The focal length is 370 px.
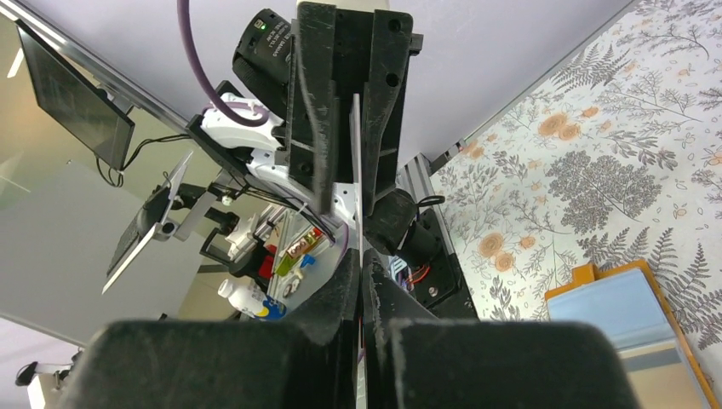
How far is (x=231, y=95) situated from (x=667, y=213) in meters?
0.53

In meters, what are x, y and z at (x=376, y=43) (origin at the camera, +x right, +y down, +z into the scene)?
(0.007, -0.089, 0.199)

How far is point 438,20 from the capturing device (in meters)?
0.68

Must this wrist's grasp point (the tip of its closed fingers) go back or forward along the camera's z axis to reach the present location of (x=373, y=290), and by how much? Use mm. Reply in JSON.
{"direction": "back", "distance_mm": 54}

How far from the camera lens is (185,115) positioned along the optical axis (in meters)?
0.78

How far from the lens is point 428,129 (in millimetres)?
817

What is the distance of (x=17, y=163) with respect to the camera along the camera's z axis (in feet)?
8.30

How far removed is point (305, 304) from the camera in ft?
0.29

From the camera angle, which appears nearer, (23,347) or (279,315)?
(279,315)

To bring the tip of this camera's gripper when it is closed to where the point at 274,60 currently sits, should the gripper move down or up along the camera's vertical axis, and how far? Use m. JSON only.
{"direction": "up", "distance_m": 0.130}

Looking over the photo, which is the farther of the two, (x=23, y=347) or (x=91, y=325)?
(x=23, y=347)

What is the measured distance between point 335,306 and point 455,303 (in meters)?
0.46

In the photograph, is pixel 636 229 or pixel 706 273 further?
pixel 636 229

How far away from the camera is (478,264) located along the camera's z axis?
52.3cm

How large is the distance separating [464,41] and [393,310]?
73.8 cm

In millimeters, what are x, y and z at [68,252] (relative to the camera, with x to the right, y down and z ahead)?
(-1563, 232, 1922)

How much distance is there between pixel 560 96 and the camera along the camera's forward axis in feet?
1.96

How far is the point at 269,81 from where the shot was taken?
0.29 metres

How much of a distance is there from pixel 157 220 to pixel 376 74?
0.61 m

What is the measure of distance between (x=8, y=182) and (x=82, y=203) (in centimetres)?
106.8

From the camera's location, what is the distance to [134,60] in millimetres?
708

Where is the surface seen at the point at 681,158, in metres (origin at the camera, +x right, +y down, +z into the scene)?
(0.342, -0.055, 0.392)

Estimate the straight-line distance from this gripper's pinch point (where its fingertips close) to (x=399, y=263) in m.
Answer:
0.53

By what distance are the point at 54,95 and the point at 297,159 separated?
29.49 inches

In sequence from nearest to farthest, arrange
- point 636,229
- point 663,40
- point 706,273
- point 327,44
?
point 327,44 → point 706,273 → point 636,229 → point 663,40

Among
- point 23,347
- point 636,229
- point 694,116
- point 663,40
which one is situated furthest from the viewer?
point 23,347

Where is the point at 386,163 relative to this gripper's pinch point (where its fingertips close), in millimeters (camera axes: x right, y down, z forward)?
(14, -46, 78)
